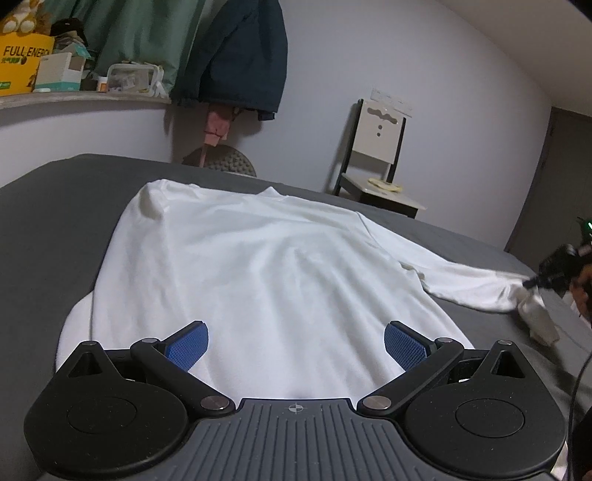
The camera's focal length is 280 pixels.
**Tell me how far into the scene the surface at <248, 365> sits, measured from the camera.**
177 mm

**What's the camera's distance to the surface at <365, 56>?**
1482 mm

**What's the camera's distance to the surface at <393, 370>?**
208 mm

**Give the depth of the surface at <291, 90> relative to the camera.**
1544 mm

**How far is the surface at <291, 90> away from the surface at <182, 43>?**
788 mm

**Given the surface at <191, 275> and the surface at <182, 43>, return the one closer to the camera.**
The surface at <191, 275>

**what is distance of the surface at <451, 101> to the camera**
1710 mm

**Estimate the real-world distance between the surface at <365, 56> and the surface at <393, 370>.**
1972 mm

